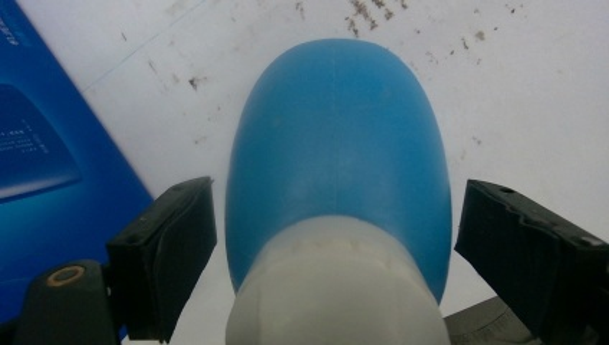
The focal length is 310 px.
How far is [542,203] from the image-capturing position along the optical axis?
8.78 inches

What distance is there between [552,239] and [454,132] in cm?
16.6

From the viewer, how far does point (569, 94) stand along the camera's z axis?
0.204 meters

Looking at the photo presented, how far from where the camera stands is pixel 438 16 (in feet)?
0.653

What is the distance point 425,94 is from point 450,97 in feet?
0.060

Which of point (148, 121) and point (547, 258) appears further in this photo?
point (148, 121)

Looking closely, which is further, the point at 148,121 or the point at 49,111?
the point at 148,121

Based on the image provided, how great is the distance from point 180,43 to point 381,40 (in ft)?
0.455

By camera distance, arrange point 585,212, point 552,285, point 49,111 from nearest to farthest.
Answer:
point 552,285 < point 49,111 < point 585,212

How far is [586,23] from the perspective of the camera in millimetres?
193

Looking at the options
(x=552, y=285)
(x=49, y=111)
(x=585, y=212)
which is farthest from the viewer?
(x=585, y=212)

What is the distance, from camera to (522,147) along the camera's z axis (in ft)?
0.705

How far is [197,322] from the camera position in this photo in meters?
0.277

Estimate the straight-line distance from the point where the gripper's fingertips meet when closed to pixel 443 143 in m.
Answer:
0.138

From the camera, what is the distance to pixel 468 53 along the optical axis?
203mm

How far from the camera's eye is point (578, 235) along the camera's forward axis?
2.52 inches

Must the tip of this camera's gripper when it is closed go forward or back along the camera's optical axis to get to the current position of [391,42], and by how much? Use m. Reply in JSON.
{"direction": "forward", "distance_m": 0.092}

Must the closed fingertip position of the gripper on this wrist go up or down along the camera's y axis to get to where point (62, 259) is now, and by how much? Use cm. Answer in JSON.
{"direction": "down", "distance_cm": 3.8}

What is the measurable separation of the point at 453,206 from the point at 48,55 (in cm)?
31.2

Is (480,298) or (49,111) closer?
(49,111)

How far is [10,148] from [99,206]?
0.054 m

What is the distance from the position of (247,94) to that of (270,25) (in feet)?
0.159

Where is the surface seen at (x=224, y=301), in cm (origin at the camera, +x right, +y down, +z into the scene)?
(-6.9, 11.1, 26.9)

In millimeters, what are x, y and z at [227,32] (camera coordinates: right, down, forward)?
(-53, -96, 213)

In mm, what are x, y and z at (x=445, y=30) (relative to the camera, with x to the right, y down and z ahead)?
(92, -92, 201)

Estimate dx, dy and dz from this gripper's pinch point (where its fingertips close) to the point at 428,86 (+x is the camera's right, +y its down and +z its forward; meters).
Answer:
(0.074, -0.066, 0.097)

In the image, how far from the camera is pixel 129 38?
220mm
